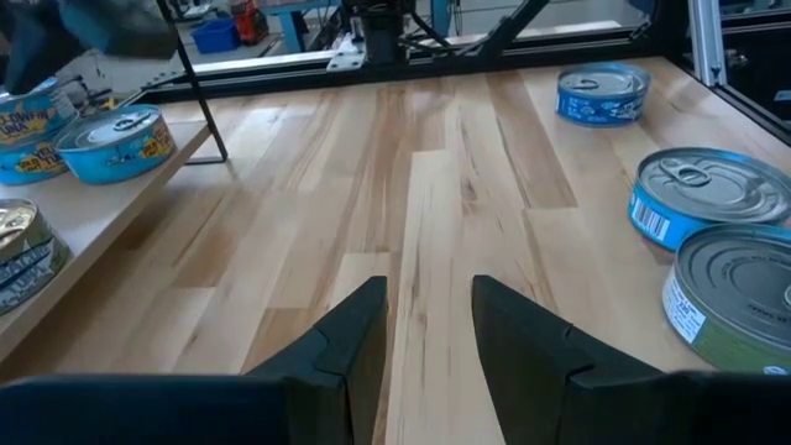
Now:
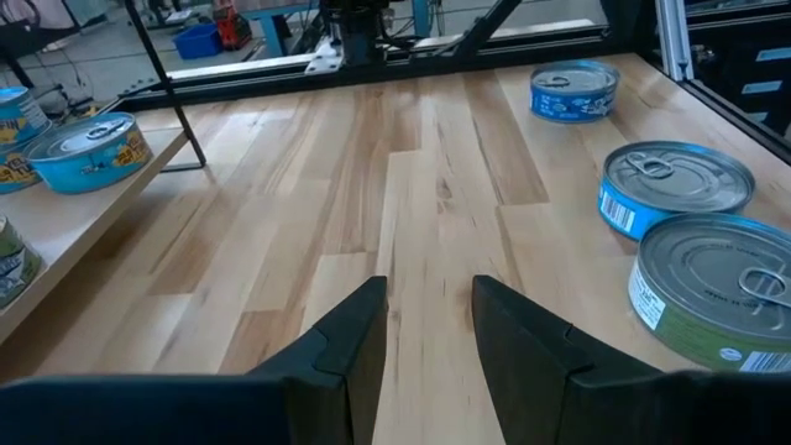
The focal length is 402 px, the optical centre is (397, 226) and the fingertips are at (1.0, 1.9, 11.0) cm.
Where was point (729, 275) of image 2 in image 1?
[774, 289]
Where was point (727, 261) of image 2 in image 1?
[771, 275]
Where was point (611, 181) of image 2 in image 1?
[644, 187]
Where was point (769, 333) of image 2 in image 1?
out of view
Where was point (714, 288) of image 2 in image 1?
[758, 303]
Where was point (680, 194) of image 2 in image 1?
[718, 203]
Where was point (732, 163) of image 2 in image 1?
[773, 173]
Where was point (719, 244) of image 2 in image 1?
[762, 256]
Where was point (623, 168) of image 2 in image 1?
[657, 175]
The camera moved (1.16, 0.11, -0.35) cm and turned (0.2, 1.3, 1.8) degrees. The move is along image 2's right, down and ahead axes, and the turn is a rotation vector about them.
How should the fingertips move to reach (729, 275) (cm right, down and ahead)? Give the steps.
In image 1: (774, 289)
Lens distortion: small
Corrected for the turn = (774, 289) rotated by (-0.2, -1.3, -1.8) degrees = (759, 278)
Disparity in x = 759 - 729 = 30 px
Pixels from centre = 759 - 397 = 362 px
Depth = (focal length * move right - pixels from centre * move ahead) / disparity = (402 * 1.16 - 362 * (-0.35)) / 30 = (466.32 - (-126.7)) / 30 = 593.02 / 30 = 19.8 cm
Right of the camera ≈ 16.6 cm
Down from the camera ≈ 2.4 cm
From the fingertips = (right, down, depth) - fingertips = (16.6, 2.4, 19.8) - (1.0, 1.9, 11.0) = (15.6, 0.5, 8.8) cm
Between the fingers? no
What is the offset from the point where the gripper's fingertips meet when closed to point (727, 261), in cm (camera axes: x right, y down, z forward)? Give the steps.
In image 1: (771, 275)
Lens distortion: small
Corrected for the turn = (771, 275) rotated by (-0.2, -1.3, -1.8) degrees = (756, 264)
Disparity in x = 756 - 727 = 29 px
Pixels from centre = 756 - 397 = 359 px
Depth = (focal length * move right - pixels from centre * move ahead) / disparity = (402 * 1.16 - 359 * (-0.35)) / 29 = (466.32 - (-125.65)) / 29 = 591.97 / 29 = 20.4 cm
Right of the camera ≈ 17.0 cm
Down from the camera ≈ 1.8 cm
From the fingertips = (right, down, depth) - fingertips = (17.0, 1.8, 20.4) - (1.0, 1.9, 11.0) = (16.0, -0.1, 9.4) cm
Between the fingers? no
